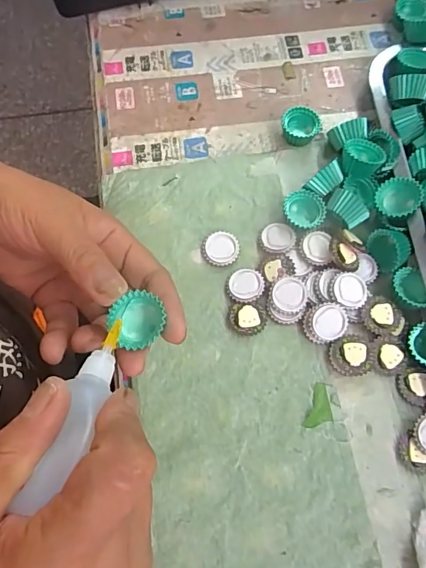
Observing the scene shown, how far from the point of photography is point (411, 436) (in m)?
0.30

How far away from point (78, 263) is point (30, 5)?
1.66 m

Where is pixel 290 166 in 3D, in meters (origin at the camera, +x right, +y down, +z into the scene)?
(0.065, -0.099, 0.373)

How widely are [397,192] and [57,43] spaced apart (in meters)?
1.46

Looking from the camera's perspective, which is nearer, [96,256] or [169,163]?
[96,256]

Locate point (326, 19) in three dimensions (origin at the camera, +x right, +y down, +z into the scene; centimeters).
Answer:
(11.0, -25.5, 42.8)

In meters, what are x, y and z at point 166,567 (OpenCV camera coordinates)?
(-0.029, 0.175, 0.274)

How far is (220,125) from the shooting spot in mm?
385

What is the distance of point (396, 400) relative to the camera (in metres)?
0.31

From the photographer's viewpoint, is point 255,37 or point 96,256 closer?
point 96,256

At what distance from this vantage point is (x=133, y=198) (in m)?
0.36

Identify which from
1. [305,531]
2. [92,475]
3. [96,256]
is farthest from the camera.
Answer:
[305,531]

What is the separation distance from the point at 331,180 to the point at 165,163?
136 millimetres

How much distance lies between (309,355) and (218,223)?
0.12m

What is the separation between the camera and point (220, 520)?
0.933ft

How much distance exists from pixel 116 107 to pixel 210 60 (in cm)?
9.8

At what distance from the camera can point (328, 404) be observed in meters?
0.31

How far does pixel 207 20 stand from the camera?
42.5 cm

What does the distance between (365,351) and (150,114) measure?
265mm

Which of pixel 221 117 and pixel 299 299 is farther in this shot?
pixel 221 117

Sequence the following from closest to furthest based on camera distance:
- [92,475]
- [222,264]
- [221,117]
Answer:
[92,475]
[222,264]
[221,117]

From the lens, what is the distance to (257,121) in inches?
15.26

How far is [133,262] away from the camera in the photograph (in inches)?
10.79
